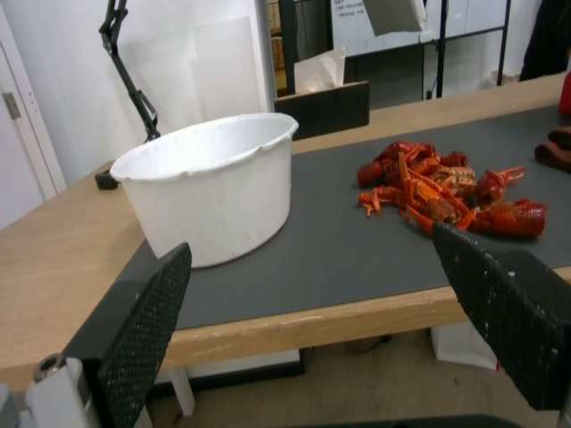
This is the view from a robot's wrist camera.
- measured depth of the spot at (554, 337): 2.4 in
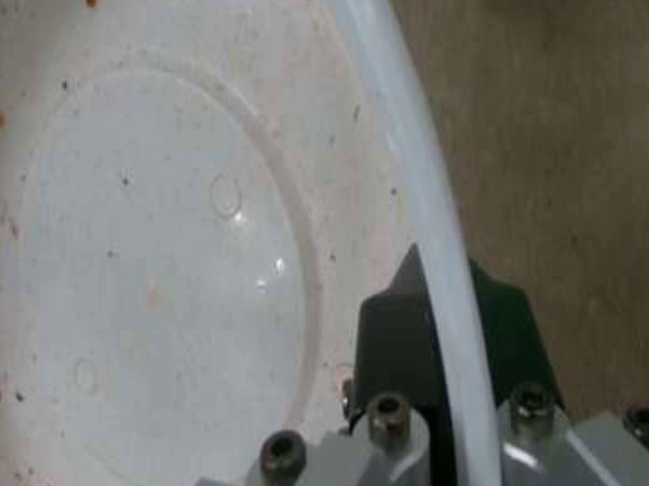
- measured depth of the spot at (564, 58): 24.1 in
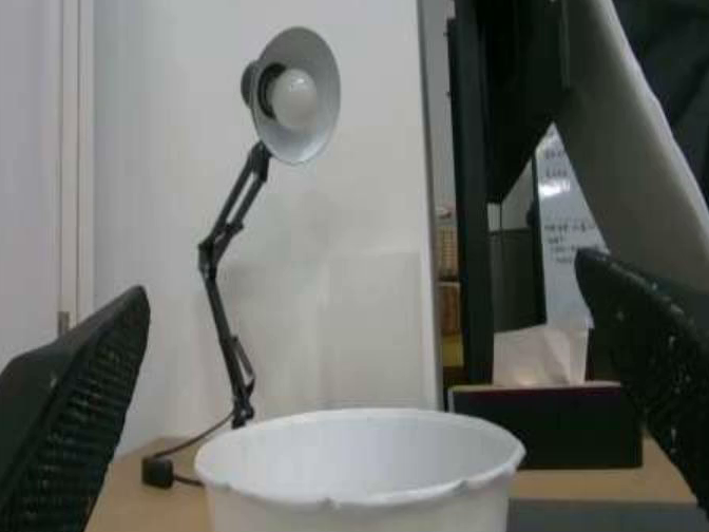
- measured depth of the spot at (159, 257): 37.5 in
